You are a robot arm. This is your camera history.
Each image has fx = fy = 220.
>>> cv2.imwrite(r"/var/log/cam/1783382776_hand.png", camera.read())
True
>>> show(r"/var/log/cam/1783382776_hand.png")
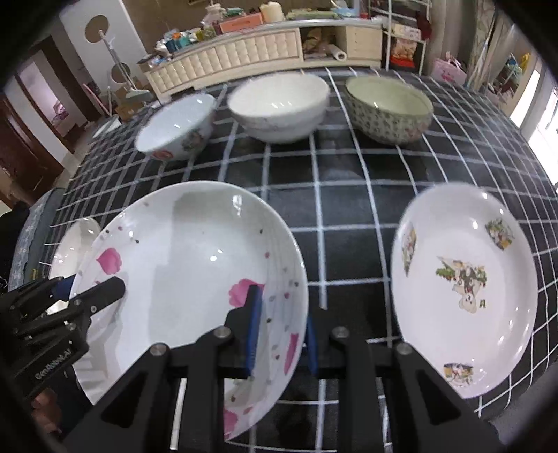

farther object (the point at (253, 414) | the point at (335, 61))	the point at (335, 61)
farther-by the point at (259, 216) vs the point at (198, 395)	92 mm
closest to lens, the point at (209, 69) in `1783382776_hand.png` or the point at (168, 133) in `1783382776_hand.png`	the point at (168, 133) in `1783382776_hand.png`
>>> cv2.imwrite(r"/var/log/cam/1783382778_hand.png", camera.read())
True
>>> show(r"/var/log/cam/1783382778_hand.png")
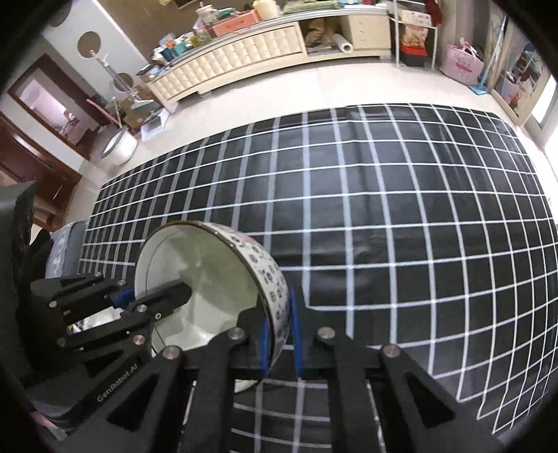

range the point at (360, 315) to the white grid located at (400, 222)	120 mm
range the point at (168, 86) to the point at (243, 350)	1765 mm
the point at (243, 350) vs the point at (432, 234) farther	the point at (432, 234)
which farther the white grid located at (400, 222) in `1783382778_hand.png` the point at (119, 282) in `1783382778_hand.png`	the white grid located at (400, 222) in `1783382778_hand.png`
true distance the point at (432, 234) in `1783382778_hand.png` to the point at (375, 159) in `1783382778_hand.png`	130 mm
